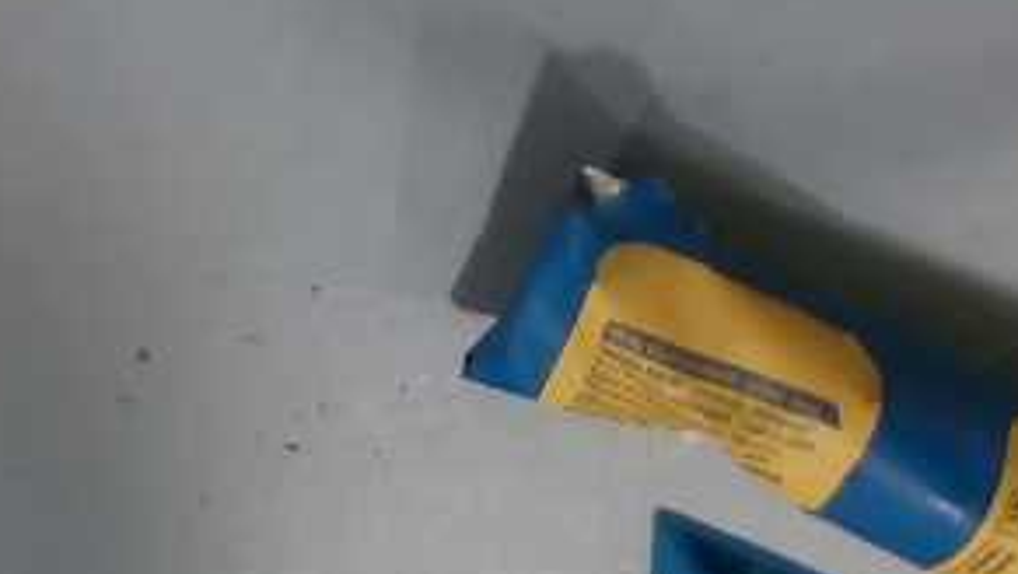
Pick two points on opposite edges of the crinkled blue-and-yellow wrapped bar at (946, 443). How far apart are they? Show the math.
Real span ≈ 3.2 cm
Edge pixels: (899, 553), (981, 364)
Span in pixels = √((981 − 899)² + (553 − 364)²) = 206 px
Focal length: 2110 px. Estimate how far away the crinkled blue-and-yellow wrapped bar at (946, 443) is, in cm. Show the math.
Depth = focal length × real span ÷ span in pixels = 2110 × 3.2 ÷ 206 = 32.8 cm
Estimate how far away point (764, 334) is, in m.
0.316
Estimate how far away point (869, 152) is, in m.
0.334
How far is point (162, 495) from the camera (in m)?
0.360
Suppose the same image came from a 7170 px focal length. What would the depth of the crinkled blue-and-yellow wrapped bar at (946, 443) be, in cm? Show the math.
Depth = focal length × real span ÷ span in pixels = 7170 × 3.2 ÷ 206 = 111.4 cm
